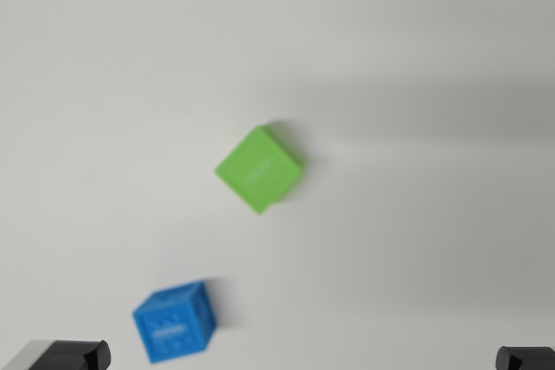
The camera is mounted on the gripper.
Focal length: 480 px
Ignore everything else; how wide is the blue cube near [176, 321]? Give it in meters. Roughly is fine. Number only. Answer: 0.07
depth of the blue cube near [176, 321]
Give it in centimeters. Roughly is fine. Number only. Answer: 44
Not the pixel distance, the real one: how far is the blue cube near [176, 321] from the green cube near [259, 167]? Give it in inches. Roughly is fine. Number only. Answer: 6
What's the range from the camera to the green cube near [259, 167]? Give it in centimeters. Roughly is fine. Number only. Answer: 41
